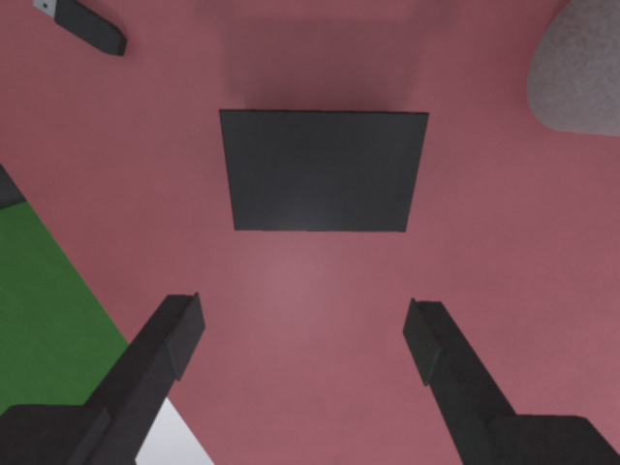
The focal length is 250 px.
closer to viewer the USB stick at x=85, y=24 vs the surface at x=489, y=99: USB stick at x=85, y=24
camera depth of the box at x=322, y=169 (cm): 12.3
the USB stick at x=85, y=24 to the surface at x=590, y=284 straight line (cm): 40.2
the surface at x=613, y=268 camera range (cm): 21.3
the surface at x=151, y=460 to the box at x=322, y=169 straight line (cm): 280.3
